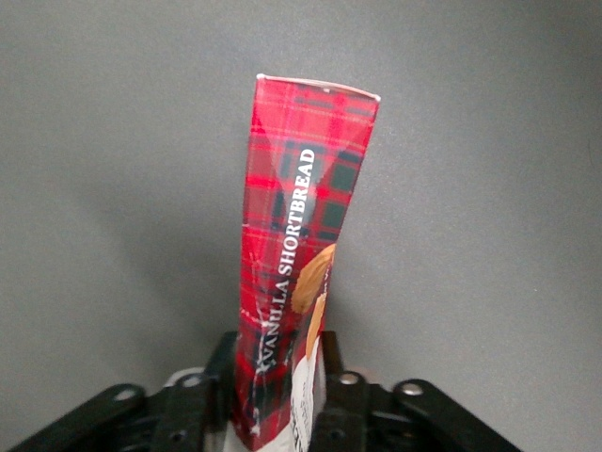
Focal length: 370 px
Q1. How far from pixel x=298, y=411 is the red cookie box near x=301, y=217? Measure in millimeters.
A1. 79 millimeters.

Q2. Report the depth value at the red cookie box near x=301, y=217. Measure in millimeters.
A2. 118 millimeters.

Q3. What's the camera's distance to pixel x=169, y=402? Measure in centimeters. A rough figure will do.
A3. 10 centimeters.

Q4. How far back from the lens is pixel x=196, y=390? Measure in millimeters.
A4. 111 millimeters.

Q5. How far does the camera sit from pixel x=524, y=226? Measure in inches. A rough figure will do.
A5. 9 inches.

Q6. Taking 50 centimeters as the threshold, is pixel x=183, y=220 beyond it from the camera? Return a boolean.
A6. False

